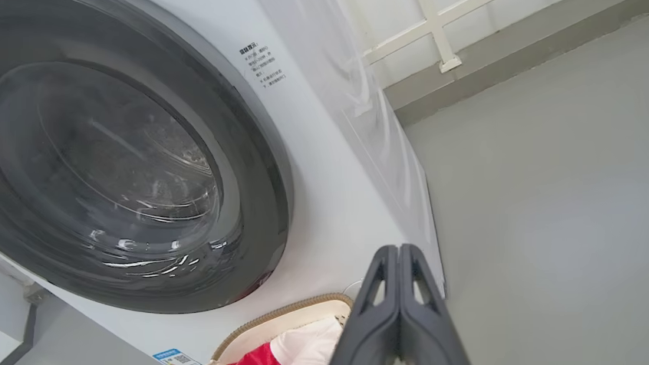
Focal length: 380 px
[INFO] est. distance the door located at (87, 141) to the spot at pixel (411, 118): 980 mm
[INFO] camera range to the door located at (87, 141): 566 mm
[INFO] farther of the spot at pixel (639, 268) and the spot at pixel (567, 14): the spot at pixel (567, 14)
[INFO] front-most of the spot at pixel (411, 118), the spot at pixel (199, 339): the spot at pixel (199, 339)
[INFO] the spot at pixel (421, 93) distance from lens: 1282 mm
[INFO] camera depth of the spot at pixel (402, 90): 1384 mm
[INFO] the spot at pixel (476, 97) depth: 1218 mm
